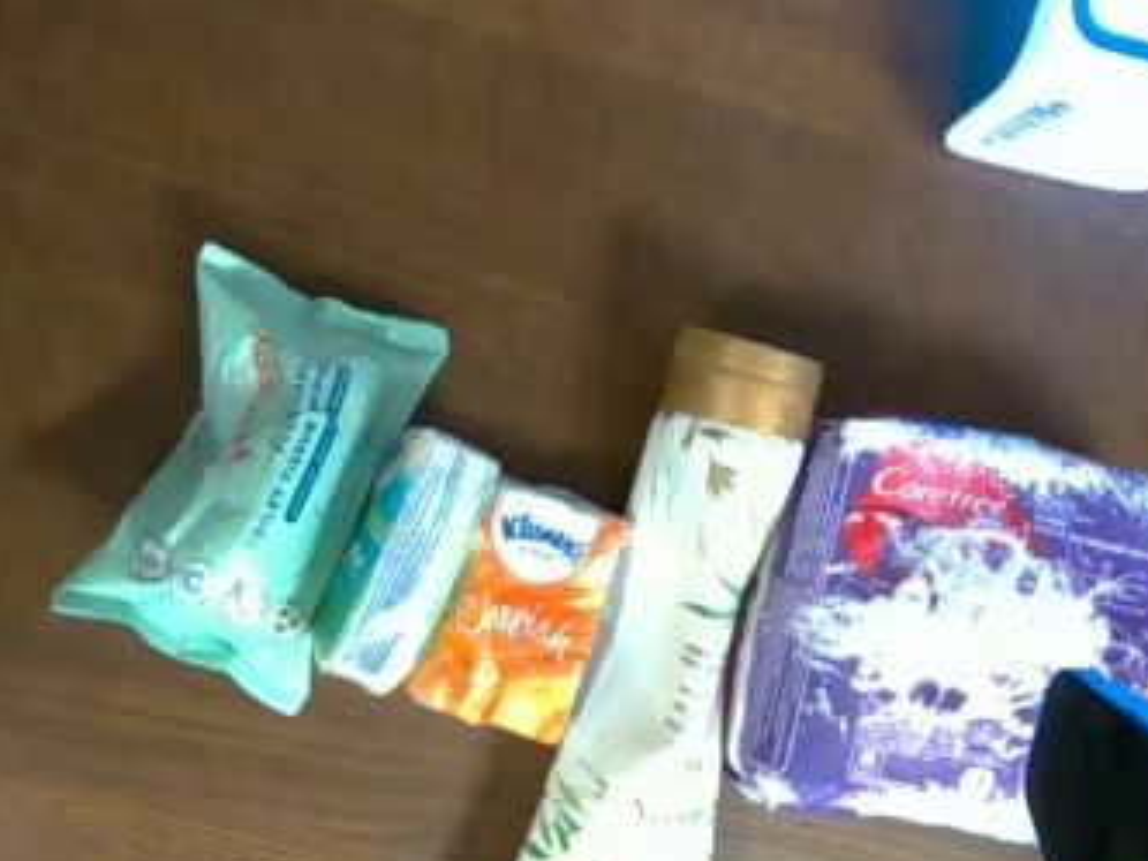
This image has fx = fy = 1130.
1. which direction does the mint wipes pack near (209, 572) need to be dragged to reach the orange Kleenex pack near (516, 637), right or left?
Right
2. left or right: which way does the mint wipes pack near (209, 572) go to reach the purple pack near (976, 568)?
Right
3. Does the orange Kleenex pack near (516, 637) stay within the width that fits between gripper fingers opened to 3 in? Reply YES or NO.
YES
